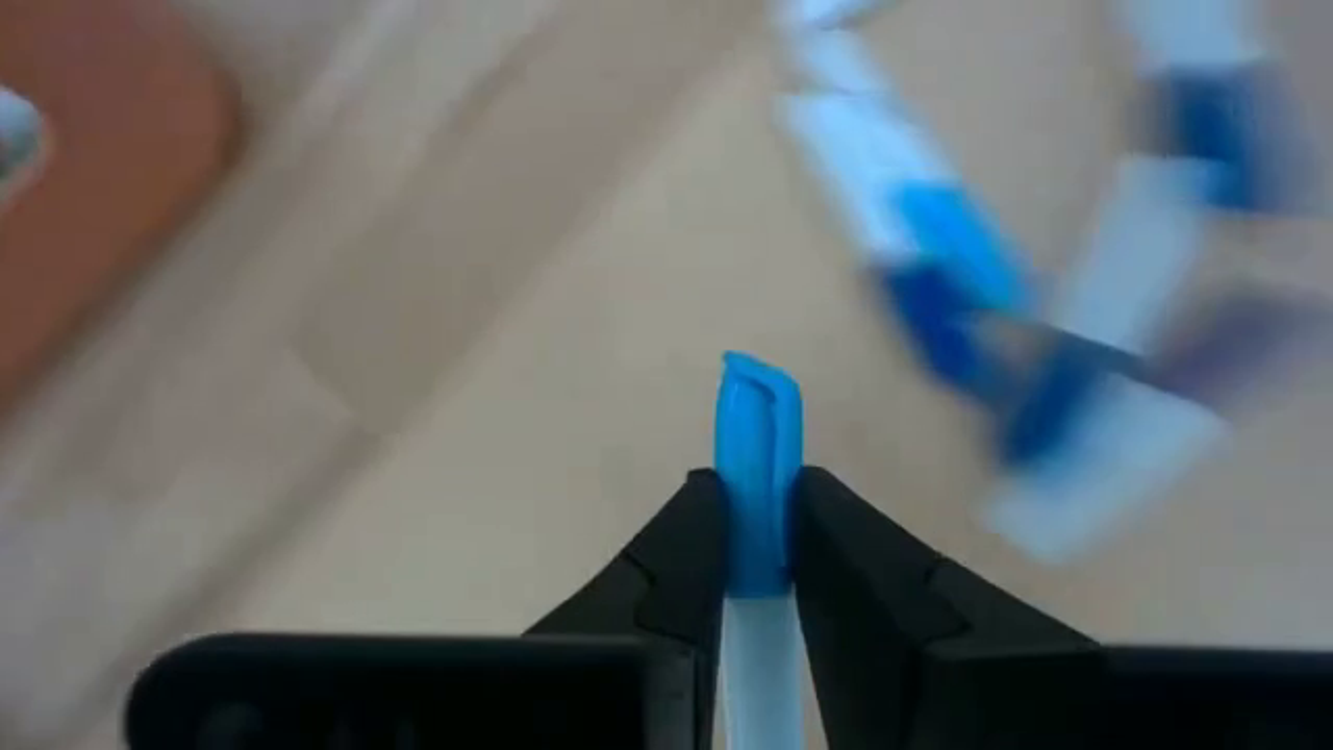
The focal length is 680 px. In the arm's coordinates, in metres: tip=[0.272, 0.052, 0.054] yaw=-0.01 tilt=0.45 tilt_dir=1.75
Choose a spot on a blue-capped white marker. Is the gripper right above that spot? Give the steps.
Blue-capped white marker: pixel (759, 417)
Spot straight below the gripper: (736, 480)
Offset right in the picture ~ 0.004 m
Offset up in the picture ~ 0.012 m
Picture right, in the arm's axes = (cos(yaw), sin(yaw)) = (cos(-0.01), sin(-0.01)) = (1.000, -0.010)
Picture up, in the arm's axes = (-sin(yaw), cos(yaw)) = (0.010, 1.000)
Move = offset right * picture right + offset up * picture up = 0.004 * (1.000, -0.010) + 0.012 * (0.010, 1.000) = (0.004, 0.012) m
New position = tip + move = (0.272, 0.052) + (0.004, 0.012) = (0.276, 0.064) m
Length of the move = sqrt(0.004**2 + 0.012**2) = 0.013 m
Lined up (within 0.02 m)? 0.013 < 0.02, so yes
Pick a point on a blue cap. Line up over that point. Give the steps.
Blue cap: pixel (759, 519)
Spot straight below the gripper: (736, 480)
Offset right in the picture ~ 0.004 m
Offset up in the picture ~ -0.002 m
Picture right, in the arm's axes = (cos(yaw), sin(yaw)) = (cos(-0.01), sin(-0.01)) = (1.000, -0.010)
Picture up, in the arm's axes = (-sin(yaw), cos(yaw)) = (0.010, 1.000)
Move = offset right * picture right + offset up * picture up = 0.004 * (1.000, -0.010) + (-0.002) * (0.010, 1.000) = (0.004, -0.002) m
New position = tip + move = (0.272, 0.052) + (0.004, -0.002) = (0.276, 0.050) m
Length of the move = sqrt(0.004**2 + (-0.002)**2) = 0.004 m
Lined up before moving (within 0.02 m)? 0.004 < 0.02, so yes
